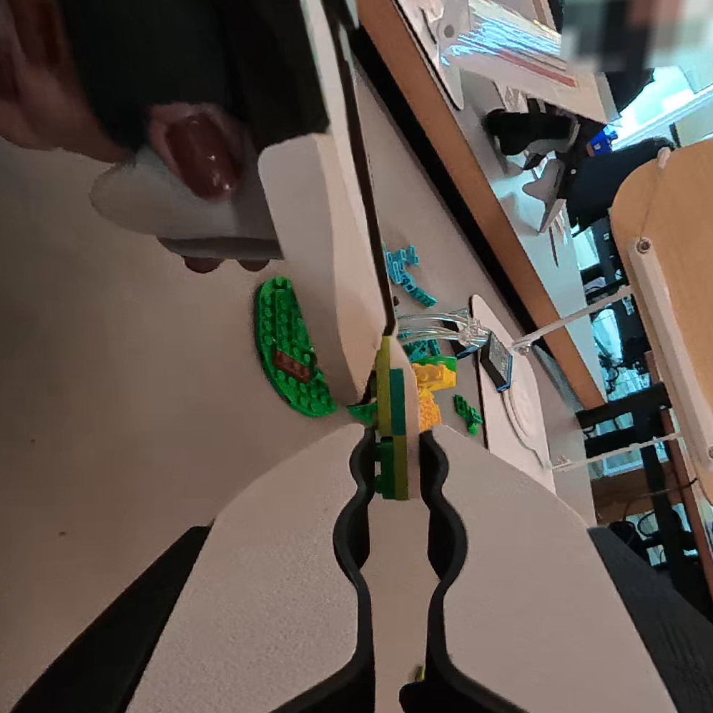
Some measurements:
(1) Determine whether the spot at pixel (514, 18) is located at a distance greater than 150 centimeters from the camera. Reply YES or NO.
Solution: NO
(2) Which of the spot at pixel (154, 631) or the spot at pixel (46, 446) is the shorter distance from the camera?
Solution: the spot at pixel (154, 631)
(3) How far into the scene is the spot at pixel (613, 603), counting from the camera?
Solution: 7.3 centimeters
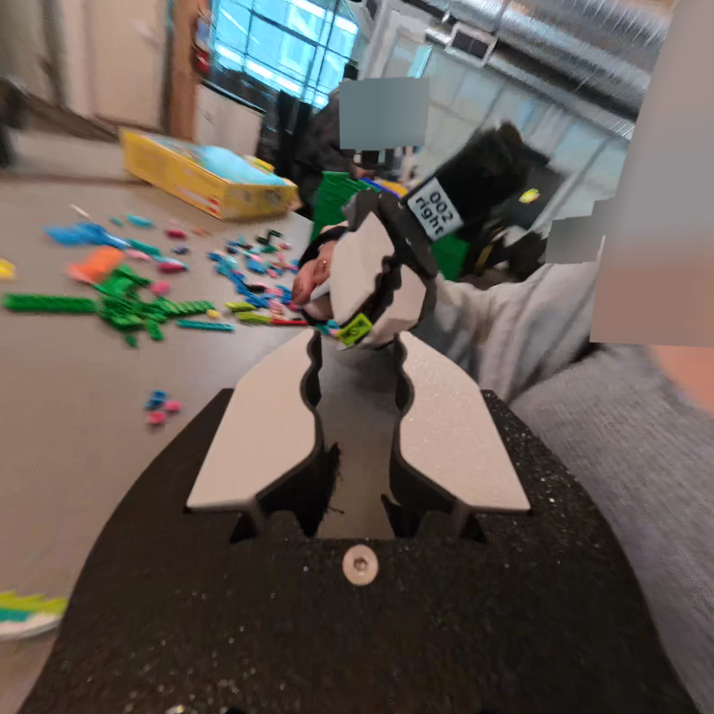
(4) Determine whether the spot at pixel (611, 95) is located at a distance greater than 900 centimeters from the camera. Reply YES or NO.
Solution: NO
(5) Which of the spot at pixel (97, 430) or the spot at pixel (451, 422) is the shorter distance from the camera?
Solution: the spot at pixel (451, 422)
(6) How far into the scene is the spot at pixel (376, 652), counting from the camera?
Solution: 4.1 centimeters
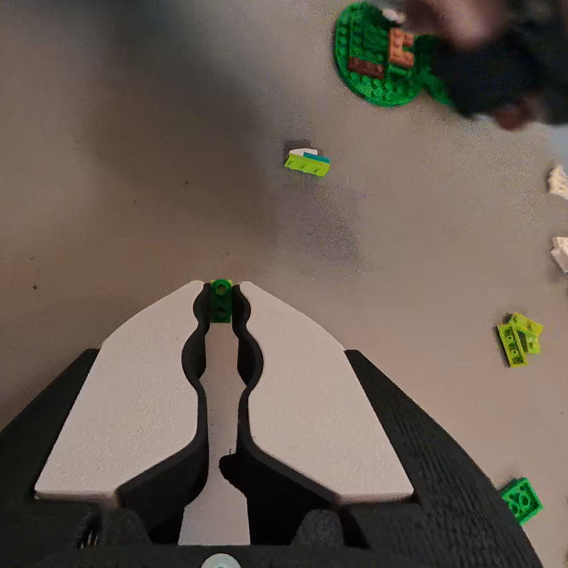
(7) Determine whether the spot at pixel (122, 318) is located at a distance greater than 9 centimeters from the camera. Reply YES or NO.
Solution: YES
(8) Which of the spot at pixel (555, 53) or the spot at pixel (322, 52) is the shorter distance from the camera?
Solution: the spot at pixel (555, 53)
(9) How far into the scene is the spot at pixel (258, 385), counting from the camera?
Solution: 8.4 centimeters
